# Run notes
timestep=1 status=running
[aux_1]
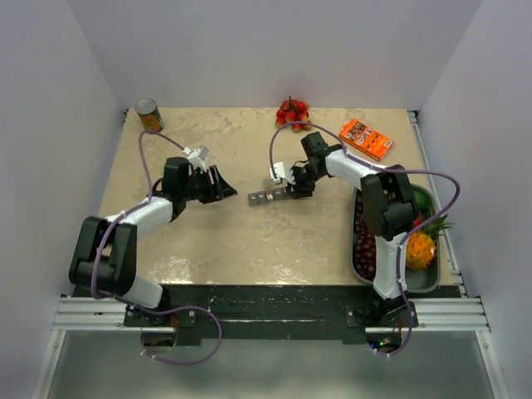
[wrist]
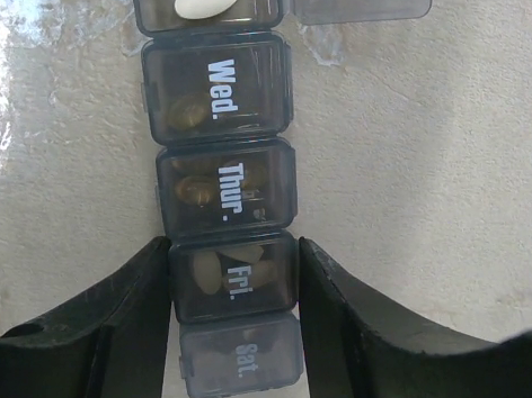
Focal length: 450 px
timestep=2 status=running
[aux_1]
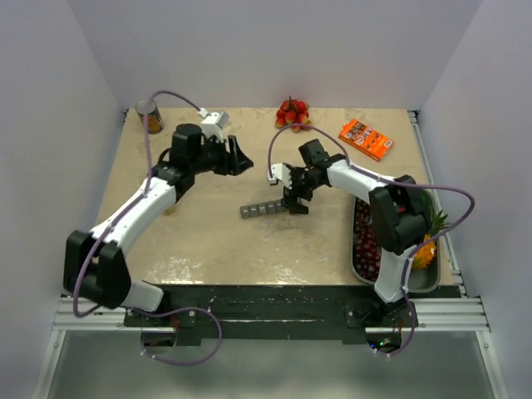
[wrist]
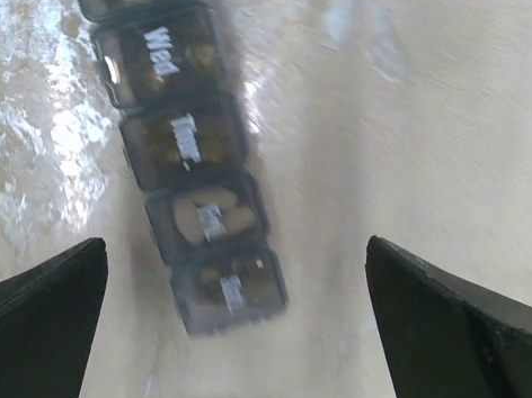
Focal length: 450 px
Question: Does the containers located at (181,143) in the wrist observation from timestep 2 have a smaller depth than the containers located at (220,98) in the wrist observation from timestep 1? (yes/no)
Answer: no

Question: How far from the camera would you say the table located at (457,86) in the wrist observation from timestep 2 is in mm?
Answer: 174 mm

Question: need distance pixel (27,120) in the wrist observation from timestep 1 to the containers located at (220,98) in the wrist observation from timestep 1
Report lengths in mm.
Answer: 61 mm

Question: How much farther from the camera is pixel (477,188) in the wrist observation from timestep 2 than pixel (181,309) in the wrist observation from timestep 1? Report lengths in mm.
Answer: 54 mm

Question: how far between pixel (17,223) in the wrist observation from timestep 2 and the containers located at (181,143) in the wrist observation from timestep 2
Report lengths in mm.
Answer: 77 mm

